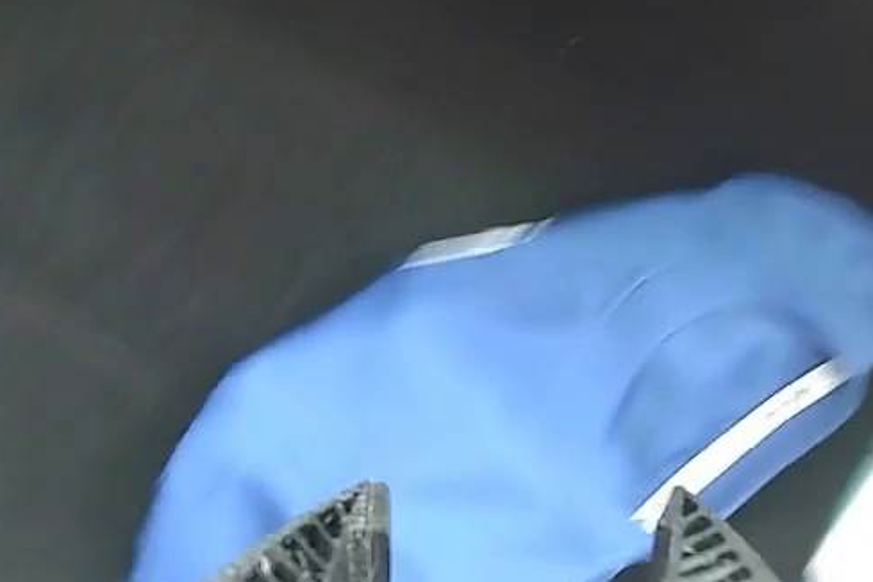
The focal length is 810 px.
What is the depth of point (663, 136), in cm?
34.5
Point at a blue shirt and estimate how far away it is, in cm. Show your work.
Pixel: (561, 393)
Endpoints: (370, 285), (636, 560)
Apparent size = √((636 - 370)² + (560 - 285)²) = 383 px
True size ≈ 13.9 cm
Distance from the camera = focal length × true size / apparent size = 810 × 13.9 / 383 = 29.4 cm
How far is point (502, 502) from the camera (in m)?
0.286
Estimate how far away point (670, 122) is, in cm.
34.6
